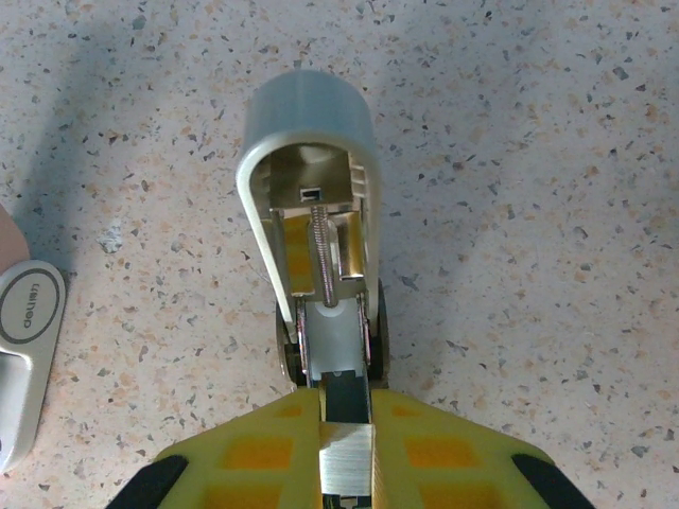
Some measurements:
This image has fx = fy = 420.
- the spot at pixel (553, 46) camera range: 12.9 cm
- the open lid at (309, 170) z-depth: 7.1 cm
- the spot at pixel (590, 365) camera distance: 12.1 cm
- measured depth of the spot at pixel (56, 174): 13.1 cm
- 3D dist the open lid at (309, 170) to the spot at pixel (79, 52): 11.4 cm
